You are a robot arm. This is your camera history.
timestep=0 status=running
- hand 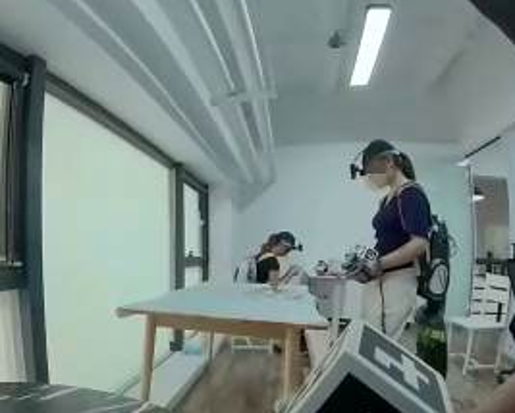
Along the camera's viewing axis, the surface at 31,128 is 0.886 meters out.
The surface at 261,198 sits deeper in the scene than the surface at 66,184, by 2.948 meters.
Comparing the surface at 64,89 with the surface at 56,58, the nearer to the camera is the surface at 56,58.
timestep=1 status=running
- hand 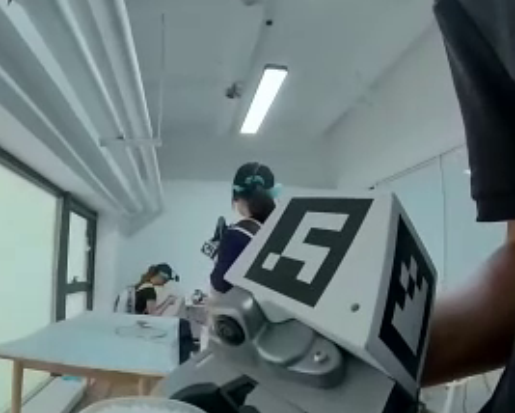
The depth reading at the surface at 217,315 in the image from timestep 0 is 1.009 meters.
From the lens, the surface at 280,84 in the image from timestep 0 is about 4.192 meters away.
